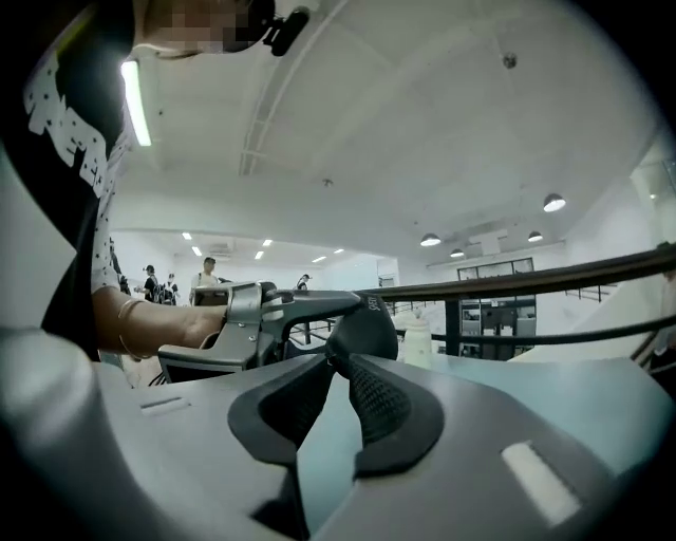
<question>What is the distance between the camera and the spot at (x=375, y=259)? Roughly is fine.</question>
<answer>approx. 6.5 m</answer>
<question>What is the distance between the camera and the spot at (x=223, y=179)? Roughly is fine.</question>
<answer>approx. 2.5 m</answer>
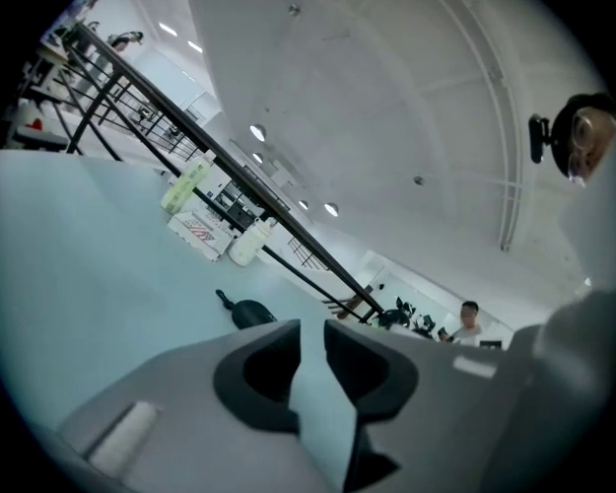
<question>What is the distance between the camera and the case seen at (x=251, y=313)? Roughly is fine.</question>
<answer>approx. 0.3 m</answer>
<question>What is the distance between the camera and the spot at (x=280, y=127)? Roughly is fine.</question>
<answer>approx. 4.0 m</answer>
